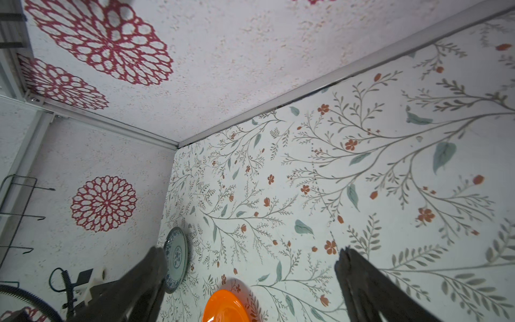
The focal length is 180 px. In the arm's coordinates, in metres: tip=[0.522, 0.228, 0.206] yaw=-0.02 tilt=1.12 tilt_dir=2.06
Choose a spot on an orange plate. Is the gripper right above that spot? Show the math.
Orange plate: at (224, 309)
Spot straight below the gripper: (363, 252)
Error right in the image ≈ -0.251 m
Error up in the image ≈ -0.089 m
Image right, in the arm's axes = (cos(yaw), sin(yaw)) = (cos(-0.02), sin(-0.02)) = (1.000, -0.020)
Image up, in the arm's axes = (-sin(yaw), cos(yaw)) = (0.020, 1.000)
Move = error right * image right + error up * image up = -0.251 * (1.000, -0.020) + (-0.089) * (0.020, 1.000) = (-0.253, -0.084) m
New position = tip + move = (0.522, 0.228) + (-0.253, -0.084) = (0.269, 0.144) m
Distance to move = sqrt((-0.253)^2 + (-0.084)^2) = 0.267 m
Lined up (within 0.02 m)? 0.267 >= 0.02, so no
